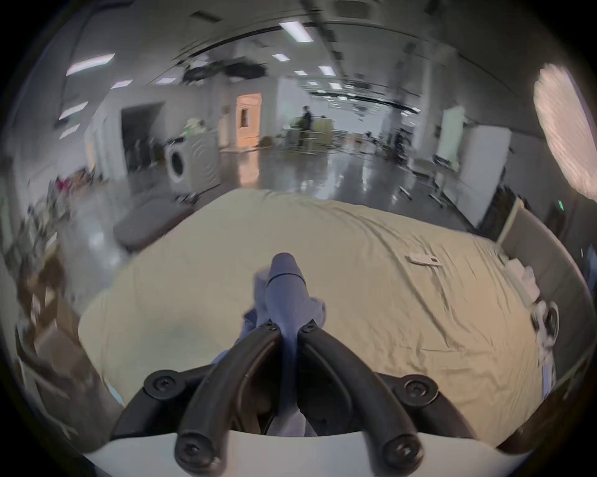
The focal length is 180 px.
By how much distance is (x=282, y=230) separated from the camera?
0.711 meters

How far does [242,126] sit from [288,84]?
98.09 inches

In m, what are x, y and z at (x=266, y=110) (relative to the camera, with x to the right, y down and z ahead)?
(-1.241, -4.941, 5.502)

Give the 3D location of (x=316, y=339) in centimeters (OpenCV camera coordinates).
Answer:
(0.9, 5.0, 7.8)

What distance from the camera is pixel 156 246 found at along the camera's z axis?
594 mm

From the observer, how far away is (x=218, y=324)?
14.35 inches

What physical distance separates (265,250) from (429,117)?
627.4 centimetres

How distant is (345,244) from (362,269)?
0.435 feet

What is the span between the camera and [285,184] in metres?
2.823

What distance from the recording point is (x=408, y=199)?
101.90 inches

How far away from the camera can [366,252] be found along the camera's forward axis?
2.007ft

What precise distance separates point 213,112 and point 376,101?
6.249m

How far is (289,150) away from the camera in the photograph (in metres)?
5.808

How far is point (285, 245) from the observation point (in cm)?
63.1

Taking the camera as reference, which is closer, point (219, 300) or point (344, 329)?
point (344, 329)

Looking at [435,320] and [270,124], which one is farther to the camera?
[270,124]

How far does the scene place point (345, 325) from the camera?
0.381m

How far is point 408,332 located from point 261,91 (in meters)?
7.745

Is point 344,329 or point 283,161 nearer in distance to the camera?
point 344,329

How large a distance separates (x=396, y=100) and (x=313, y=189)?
5748mm

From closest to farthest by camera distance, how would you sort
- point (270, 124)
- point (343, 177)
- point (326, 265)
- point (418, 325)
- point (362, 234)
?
point (418, 325), point (326, 265), point (362, 234), point (343, 177), point (270, 124)

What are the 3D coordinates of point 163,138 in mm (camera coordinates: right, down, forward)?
(-4669, -3489, 4213)

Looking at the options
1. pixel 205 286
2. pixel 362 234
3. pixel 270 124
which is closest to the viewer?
pixel 205 286
